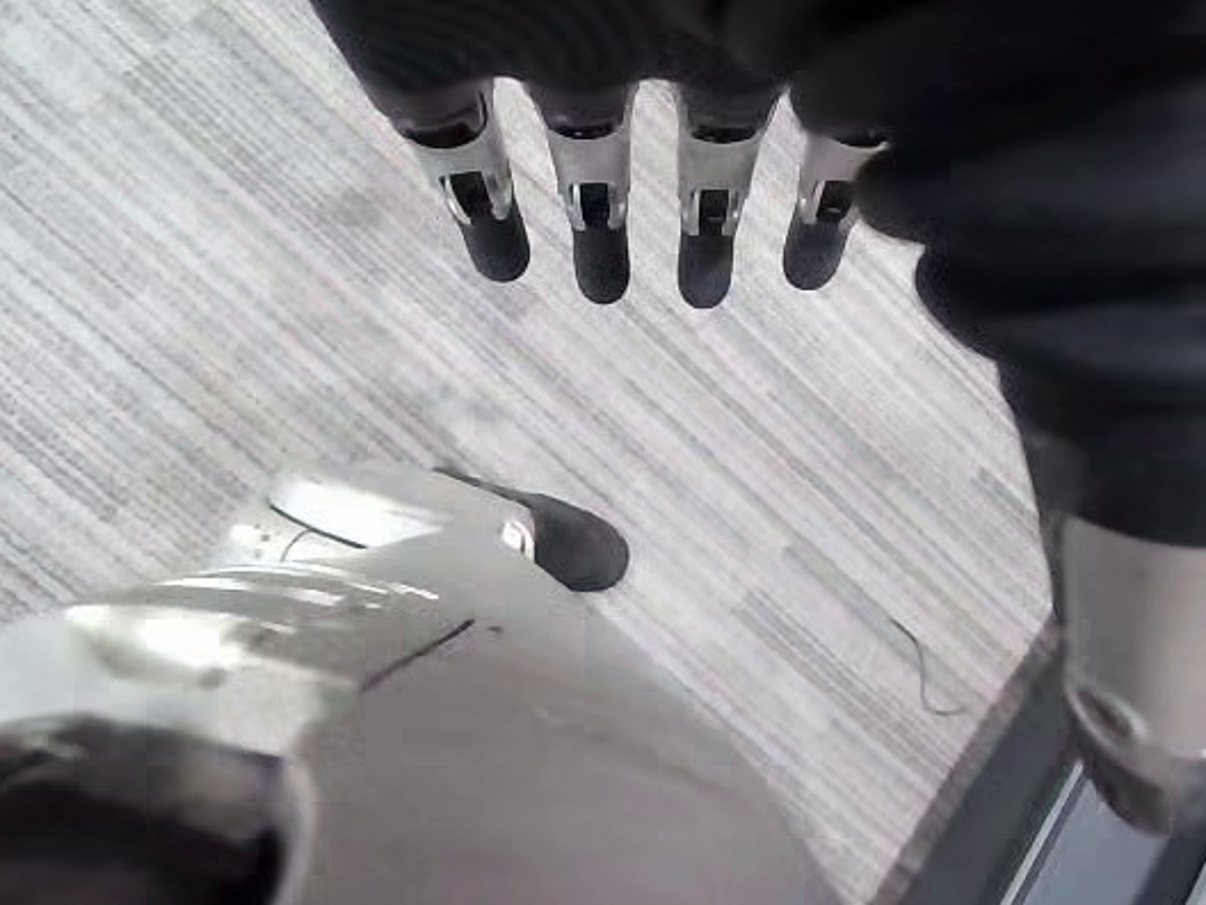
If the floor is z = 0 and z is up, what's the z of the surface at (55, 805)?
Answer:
It's 0.499 m up.
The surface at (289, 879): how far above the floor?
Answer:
Its height is 0.509 m.
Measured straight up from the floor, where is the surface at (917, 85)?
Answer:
It's 0.554 m up.
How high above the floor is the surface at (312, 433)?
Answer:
It's 0.000 m up.
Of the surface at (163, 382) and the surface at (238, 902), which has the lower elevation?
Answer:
The surface at (163, 382) is lower.
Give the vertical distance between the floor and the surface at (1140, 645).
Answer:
Its height is 0.538 m.
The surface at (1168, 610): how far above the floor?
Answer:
It's 0.542 m up.
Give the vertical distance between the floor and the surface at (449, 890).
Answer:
Its height is 0.508 m.
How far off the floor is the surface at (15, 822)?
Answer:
Its height is 0.502 m.
